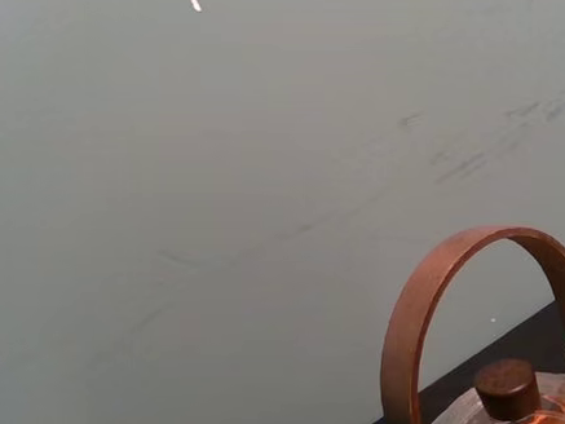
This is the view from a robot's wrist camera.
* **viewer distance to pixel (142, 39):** 36.4 centimeters.
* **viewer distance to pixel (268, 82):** 38.2 centimeters.
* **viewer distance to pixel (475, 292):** 43.1 centimeters.
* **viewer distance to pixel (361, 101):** 39.8 centimeters.
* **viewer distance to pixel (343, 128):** 39.8 centimeters.
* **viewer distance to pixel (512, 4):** 41.2 centimeters.
